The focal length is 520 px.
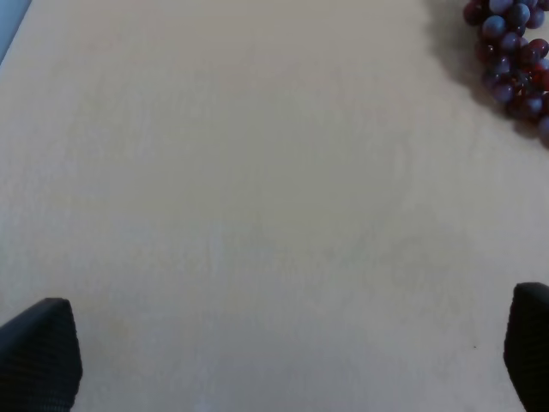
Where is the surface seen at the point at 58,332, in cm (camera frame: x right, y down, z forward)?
(-4.6, 2.6, 11.1)

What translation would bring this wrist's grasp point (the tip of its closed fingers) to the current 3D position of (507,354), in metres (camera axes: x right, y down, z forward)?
(0.049, 0.006, 0.001)

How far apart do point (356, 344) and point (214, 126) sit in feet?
0.685

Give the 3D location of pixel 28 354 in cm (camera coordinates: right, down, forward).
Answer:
(-4.7, 2.8, 9.9)

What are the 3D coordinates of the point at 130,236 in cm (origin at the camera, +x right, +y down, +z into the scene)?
(-10.7, 2.1, 38.5)

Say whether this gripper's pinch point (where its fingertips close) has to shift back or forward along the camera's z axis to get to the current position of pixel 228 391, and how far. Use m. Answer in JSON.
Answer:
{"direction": "forward", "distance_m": 0.217}

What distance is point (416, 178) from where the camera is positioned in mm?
422

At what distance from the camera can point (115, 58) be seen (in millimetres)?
467

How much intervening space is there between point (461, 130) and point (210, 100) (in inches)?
8.50

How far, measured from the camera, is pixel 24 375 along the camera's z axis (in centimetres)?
9.8

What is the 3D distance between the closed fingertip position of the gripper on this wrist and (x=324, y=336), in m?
0.246

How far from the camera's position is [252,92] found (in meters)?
0.457

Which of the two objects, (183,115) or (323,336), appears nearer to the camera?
(323,336)

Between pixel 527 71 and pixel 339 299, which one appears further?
pixel 527 71

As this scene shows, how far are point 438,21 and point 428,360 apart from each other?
1.076ft

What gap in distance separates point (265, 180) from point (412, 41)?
20.8cm

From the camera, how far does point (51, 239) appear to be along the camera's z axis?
1.248 feet

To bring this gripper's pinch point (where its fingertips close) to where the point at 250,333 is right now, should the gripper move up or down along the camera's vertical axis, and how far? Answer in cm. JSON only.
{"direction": "down", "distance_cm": 5.8}

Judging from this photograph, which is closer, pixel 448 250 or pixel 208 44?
pixel 448 250

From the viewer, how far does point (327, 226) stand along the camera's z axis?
398mm

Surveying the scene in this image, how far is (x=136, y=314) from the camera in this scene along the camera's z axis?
1.173 feet

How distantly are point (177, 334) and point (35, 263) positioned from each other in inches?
4.52

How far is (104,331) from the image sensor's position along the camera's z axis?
1.152 ft

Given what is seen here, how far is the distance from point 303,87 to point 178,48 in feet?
0.391

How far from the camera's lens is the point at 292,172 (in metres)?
0.419
